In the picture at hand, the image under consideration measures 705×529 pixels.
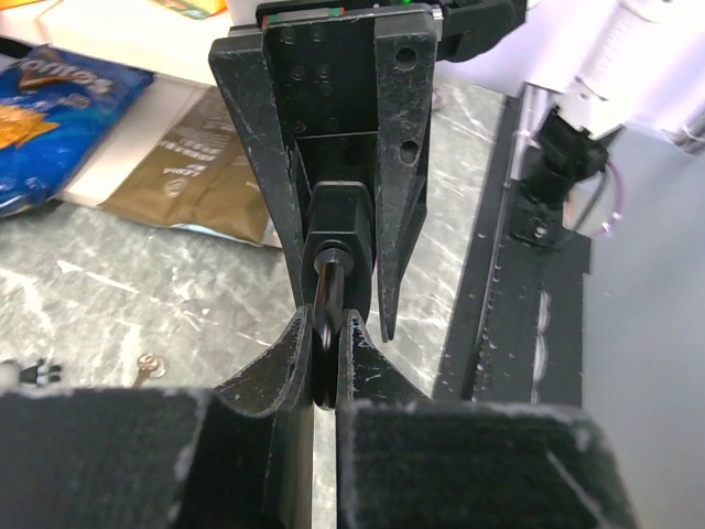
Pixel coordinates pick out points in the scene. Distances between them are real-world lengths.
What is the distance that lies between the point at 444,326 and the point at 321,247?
36.5cm

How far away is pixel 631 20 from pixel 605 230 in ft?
0.947

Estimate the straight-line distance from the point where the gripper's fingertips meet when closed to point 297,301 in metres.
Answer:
0.039

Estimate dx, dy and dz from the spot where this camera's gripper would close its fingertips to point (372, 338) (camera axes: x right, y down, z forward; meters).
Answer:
(0.030, 0.060, 0.320)

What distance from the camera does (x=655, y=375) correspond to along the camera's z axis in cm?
48.7

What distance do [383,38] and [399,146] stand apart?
38 mm

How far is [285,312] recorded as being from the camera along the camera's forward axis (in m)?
0.473

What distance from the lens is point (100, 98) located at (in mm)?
526

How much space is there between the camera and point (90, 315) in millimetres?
440

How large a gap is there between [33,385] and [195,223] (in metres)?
0.208

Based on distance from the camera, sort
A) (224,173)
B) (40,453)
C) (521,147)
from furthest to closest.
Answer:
(521,147), (224,173), (40,453)

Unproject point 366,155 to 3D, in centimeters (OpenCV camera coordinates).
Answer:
(0.7, -5.0, 19.5)

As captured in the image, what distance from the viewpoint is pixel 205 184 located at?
487 mm

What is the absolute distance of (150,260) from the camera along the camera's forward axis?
48.6 centimetres

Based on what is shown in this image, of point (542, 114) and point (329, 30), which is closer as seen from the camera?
point (329, 30)

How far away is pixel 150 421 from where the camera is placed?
34 millimetres

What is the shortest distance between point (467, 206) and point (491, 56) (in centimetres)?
35.5

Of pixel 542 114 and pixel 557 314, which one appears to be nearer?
pixel 557 314

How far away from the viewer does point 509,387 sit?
45.8 centimetres

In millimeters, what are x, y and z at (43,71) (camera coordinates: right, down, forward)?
(-376, -240, 521)

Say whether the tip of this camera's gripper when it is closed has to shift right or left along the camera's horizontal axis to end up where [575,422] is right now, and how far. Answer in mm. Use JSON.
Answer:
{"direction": "right", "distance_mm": 24}

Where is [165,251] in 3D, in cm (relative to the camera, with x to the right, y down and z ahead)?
(-21.3, -1.8, 49.5)

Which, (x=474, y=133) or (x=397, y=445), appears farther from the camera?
(x=474, y=133)

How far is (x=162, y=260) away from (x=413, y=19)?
42.3 cm

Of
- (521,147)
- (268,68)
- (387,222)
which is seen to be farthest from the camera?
(521,147)

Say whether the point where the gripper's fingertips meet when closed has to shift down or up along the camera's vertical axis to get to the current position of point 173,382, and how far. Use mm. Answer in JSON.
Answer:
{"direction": "down", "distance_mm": 94}

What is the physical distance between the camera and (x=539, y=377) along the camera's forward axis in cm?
46.7
